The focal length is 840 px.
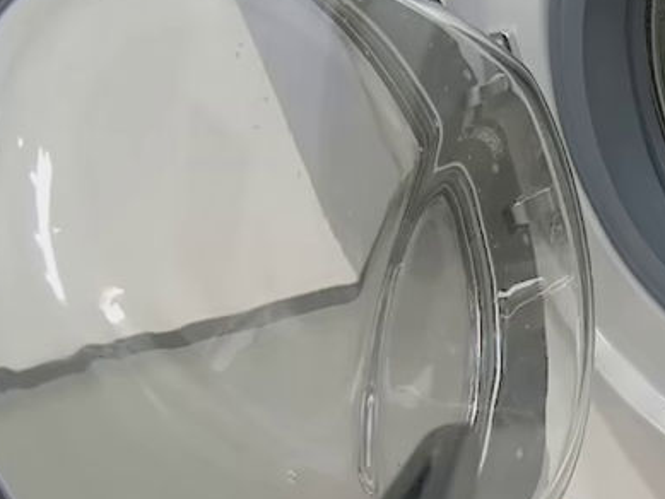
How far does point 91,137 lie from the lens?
26.3 cm

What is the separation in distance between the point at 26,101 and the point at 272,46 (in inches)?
2.89

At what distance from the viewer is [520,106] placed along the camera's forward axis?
1.137 feet

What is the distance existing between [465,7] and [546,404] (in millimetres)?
262

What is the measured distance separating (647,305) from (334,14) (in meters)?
0.281

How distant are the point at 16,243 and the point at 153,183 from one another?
0.038m

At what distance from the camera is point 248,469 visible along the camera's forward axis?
274 mm

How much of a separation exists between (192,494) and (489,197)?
154mm

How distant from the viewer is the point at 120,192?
0.867 feet

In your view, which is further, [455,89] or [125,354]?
[455,89]

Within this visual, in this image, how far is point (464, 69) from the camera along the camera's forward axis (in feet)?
1.091

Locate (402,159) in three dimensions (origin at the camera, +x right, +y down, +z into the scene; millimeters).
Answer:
(25, -33, 312)

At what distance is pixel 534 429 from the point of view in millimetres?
338

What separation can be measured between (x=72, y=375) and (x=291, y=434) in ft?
0.213

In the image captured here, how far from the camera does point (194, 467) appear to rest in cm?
26.8

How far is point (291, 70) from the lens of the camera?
294 millimetres

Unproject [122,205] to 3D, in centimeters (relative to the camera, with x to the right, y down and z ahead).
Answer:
(-5.6, -1.2, 26.4)

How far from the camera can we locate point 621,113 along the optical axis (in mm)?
473

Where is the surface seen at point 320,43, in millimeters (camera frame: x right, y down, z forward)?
(-3, -69, 300)
